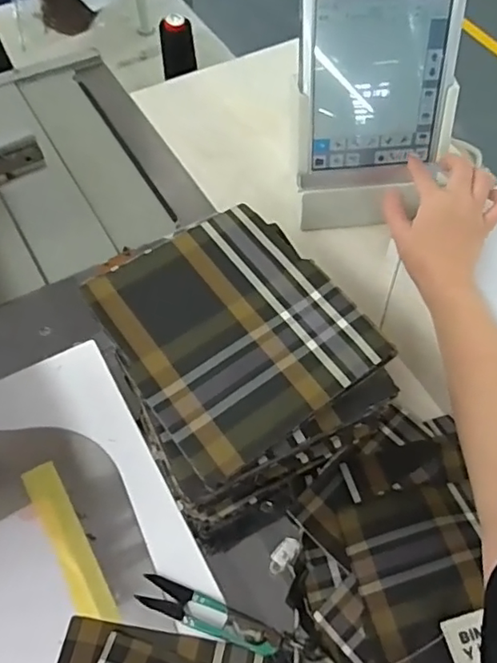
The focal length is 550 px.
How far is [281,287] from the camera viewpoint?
391mm

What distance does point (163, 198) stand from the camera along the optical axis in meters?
0.608

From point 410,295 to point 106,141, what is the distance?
377 millimetres

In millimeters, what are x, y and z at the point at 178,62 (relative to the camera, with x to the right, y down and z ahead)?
(-100, -395, 826)

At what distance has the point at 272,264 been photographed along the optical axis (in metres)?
0.400

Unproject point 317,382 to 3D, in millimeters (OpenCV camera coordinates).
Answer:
(45, 33, 356)

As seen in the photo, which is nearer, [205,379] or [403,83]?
[205,379]

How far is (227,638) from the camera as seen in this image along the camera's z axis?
15.26 inches

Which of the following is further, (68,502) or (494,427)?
(68,502)

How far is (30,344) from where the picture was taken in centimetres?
50.6

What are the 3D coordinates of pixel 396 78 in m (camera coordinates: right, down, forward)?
(0.140, -0.239, 0.515)

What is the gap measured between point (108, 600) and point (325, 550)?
159mm

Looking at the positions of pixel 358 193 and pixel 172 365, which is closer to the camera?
pixel 172 365

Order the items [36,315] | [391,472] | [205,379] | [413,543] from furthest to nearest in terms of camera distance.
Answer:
[36,315]
[391,472]
[413,543]
[205,379]

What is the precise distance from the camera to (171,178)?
2.063 feet

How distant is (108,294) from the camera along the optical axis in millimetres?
388

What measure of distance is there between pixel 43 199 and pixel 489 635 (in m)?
0.542

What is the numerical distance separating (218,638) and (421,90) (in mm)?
502

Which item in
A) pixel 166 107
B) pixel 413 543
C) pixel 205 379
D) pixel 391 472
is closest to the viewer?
pixel 205 379

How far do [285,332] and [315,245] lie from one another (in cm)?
24.2

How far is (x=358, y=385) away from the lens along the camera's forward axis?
359mm

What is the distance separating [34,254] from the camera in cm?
56.4

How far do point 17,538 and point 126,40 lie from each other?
31.59 inches
